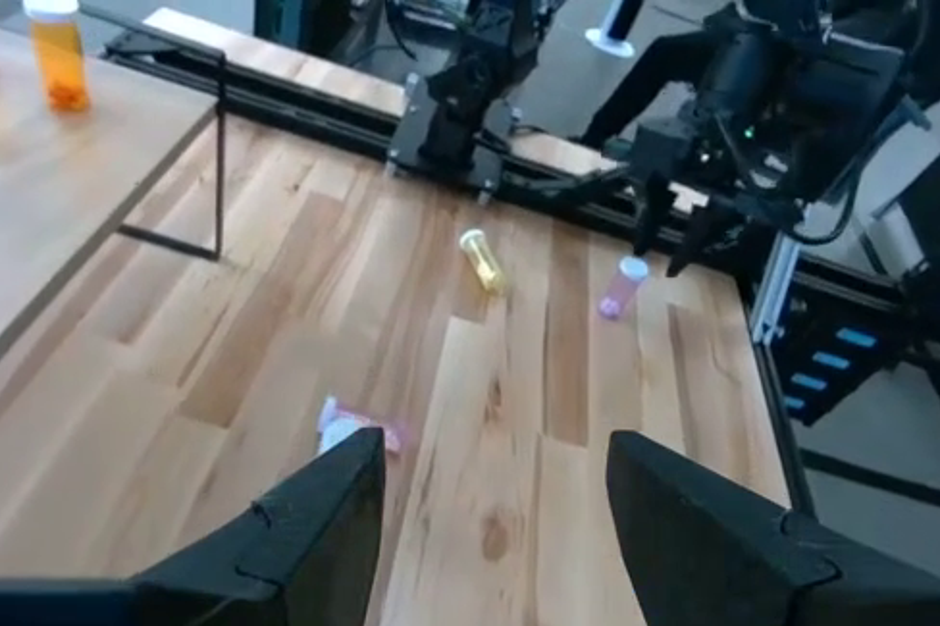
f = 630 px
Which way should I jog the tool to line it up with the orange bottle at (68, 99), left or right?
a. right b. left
b. left

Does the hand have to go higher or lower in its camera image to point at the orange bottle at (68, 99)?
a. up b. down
a. up

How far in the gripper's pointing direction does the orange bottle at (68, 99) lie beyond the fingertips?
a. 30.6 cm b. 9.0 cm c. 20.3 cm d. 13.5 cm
a. 30.6 cm

